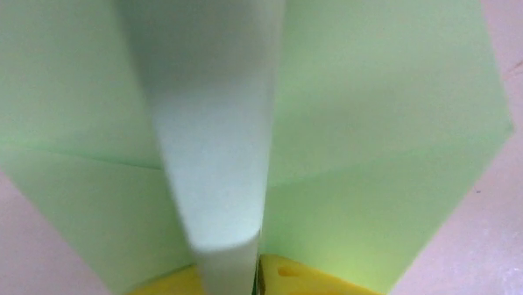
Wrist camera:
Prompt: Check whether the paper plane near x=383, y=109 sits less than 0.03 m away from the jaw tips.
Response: no

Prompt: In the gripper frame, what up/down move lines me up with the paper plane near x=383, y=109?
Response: up 0.041 m

